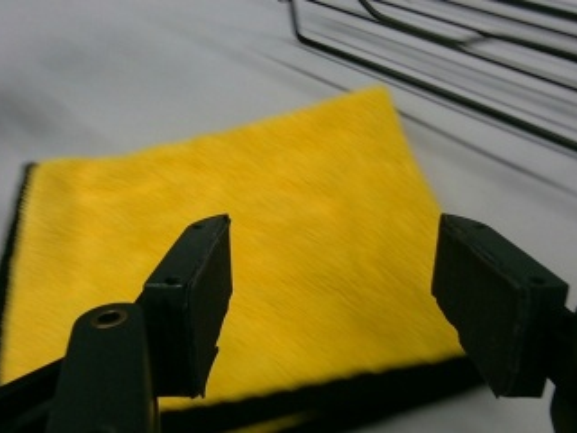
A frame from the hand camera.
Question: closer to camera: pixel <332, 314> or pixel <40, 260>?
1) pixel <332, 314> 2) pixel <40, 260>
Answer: 1

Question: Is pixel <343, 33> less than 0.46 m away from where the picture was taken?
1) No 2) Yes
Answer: 2

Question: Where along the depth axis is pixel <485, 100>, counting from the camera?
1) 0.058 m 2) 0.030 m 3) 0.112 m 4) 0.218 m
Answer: 4

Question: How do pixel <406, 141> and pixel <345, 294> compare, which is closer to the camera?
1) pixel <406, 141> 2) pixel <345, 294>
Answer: 2

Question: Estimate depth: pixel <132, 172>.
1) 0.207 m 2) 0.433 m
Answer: 1

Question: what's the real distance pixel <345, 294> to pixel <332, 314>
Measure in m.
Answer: 0.010 m.

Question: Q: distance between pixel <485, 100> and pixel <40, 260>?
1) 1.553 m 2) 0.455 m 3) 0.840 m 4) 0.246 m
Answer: 4

